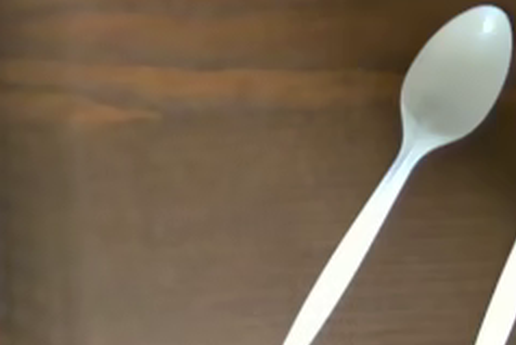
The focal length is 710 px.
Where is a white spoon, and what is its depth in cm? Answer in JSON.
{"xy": [454, 79], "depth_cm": 29.1}
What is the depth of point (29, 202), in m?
0.312
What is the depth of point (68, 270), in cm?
30.7
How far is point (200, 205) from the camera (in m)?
0.306
